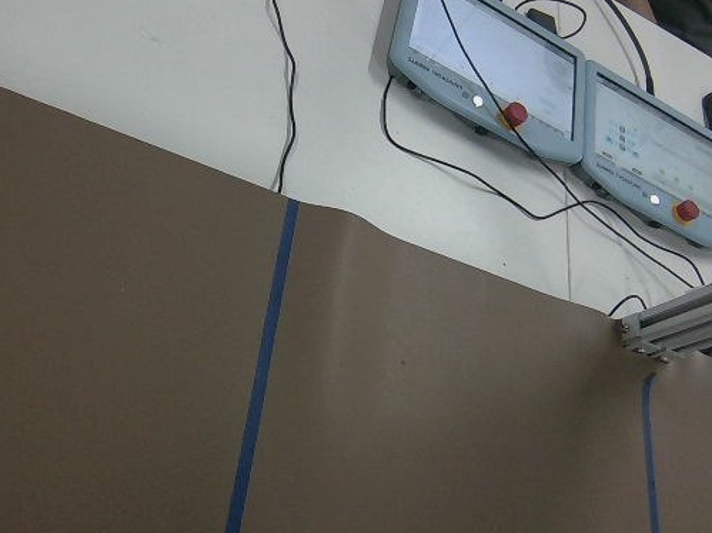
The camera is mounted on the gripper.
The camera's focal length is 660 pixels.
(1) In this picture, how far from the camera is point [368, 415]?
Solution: 52.1cm
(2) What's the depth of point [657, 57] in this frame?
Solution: 115.6cm
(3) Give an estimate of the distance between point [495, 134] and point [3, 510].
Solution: 70.0cm
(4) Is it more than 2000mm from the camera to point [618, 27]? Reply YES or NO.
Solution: NO
